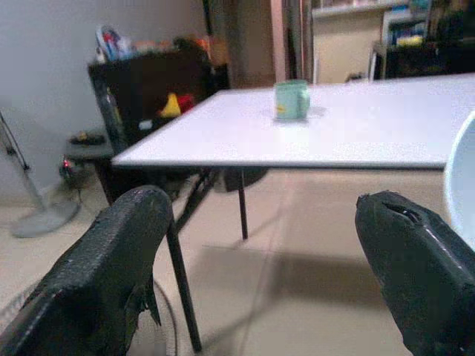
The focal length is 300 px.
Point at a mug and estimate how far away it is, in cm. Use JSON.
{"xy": [292, 96], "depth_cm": 67.2}
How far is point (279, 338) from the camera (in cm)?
92.3
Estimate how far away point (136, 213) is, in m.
0.08
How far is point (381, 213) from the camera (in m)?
0.09
